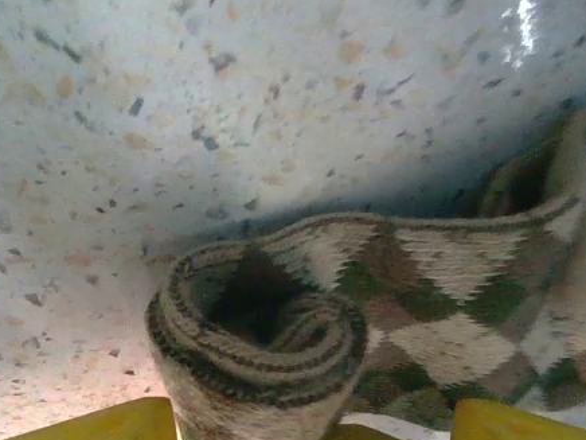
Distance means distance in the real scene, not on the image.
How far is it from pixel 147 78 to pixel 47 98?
0.014 m

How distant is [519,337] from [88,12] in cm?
10.0

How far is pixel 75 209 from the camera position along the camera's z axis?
0.279ft

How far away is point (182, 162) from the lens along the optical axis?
8.5cm

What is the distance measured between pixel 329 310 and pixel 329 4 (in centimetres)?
5.1

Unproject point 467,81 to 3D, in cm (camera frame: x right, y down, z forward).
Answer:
(3.0, -2.4, 9.0)

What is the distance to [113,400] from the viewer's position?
4.80 inches

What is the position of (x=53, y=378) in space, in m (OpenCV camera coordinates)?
(-0.051, 0.034, 0.111)

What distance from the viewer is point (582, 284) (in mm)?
107

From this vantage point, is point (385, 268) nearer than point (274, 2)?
No

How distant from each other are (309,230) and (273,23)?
37 millimetres

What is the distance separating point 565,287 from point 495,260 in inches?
0.98

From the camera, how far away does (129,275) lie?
0.097 metres

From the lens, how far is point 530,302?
0.103 m

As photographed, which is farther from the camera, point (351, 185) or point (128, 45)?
point (351, 185)

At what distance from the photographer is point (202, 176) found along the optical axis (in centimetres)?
8.8

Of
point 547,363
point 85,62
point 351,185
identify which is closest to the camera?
point 85,62

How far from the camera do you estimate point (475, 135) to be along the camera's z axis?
9.8 cm

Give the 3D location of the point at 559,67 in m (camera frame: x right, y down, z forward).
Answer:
(0.048, -0.027, 0.093)

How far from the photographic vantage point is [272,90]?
0.081m

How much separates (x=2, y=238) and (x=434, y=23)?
77mm

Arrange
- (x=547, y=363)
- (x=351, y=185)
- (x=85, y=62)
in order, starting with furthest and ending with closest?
(x=547, y=363), (x=351, y=185), (x=85, y=62)
